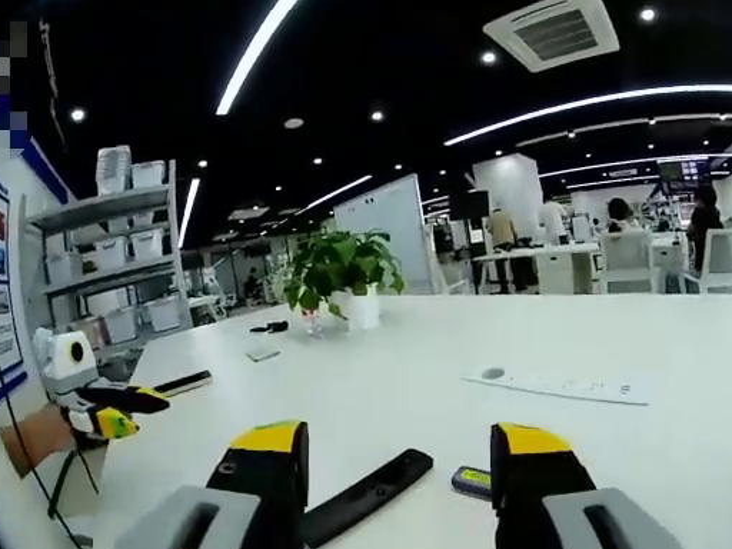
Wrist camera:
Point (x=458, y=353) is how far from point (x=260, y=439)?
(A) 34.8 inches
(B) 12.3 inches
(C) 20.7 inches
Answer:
C
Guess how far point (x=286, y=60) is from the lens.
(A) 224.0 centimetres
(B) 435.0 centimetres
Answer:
A
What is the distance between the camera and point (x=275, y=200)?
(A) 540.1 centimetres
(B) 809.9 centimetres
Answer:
A
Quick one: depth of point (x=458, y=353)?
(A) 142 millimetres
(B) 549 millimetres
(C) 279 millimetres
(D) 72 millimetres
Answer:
B
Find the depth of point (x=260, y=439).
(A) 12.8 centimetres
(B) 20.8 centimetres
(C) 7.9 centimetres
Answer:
C
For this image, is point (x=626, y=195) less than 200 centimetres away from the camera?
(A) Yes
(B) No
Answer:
B
